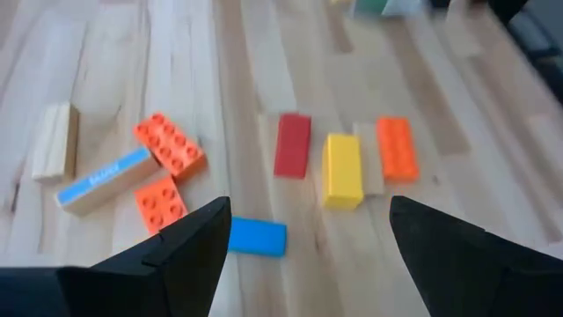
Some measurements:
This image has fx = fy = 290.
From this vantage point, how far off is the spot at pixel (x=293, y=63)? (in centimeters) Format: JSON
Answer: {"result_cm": 33.6}
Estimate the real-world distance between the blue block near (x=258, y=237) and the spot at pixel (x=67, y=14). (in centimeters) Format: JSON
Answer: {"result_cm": 35.0}
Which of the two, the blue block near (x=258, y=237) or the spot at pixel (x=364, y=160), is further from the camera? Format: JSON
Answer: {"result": "spot at pixel (x=364, y=160)"}
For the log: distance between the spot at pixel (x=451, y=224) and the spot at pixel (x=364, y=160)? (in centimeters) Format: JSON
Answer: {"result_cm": 19.2}
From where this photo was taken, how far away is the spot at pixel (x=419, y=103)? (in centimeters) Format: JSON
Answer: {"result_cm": 32.8}
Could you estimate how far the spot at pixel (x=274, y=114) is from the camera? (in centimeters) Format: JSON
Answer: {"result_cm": 30.0}
